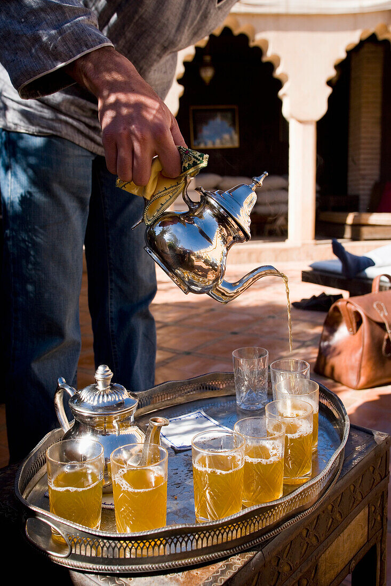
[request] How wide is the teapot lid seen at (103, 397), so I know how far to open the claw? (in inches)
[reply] 3.2
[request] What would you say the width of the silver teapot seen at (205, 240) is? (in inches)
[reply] 7.3
